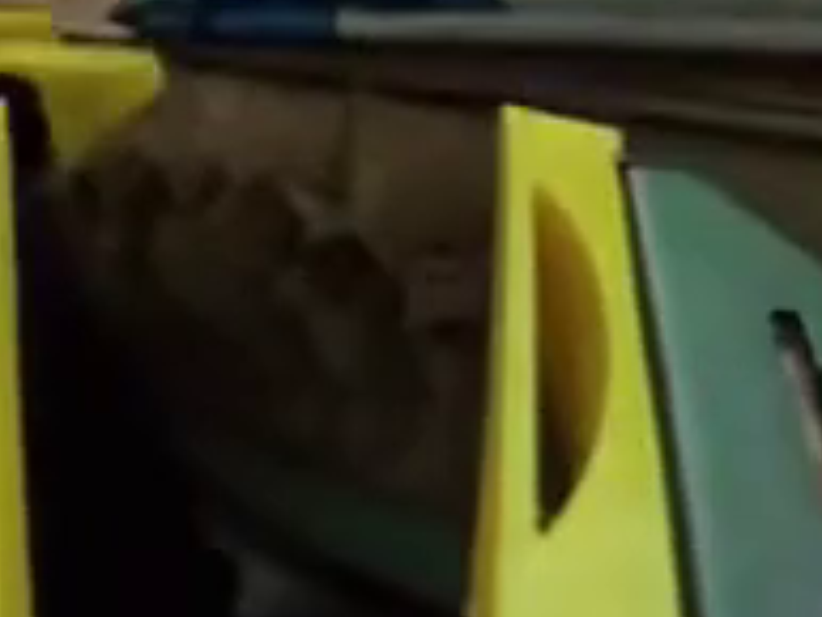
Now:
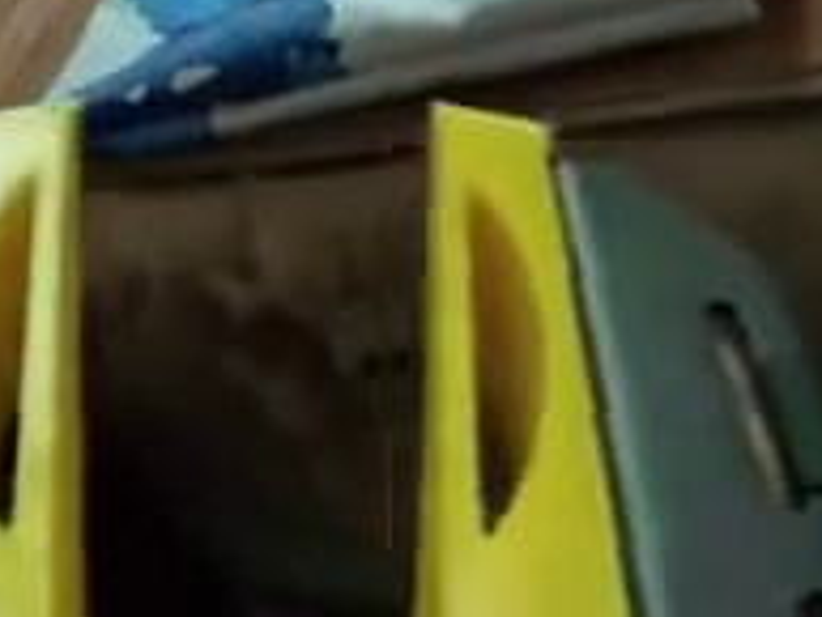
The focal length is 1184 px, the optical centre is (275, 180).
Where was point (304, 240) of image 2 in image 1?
[402, 175]
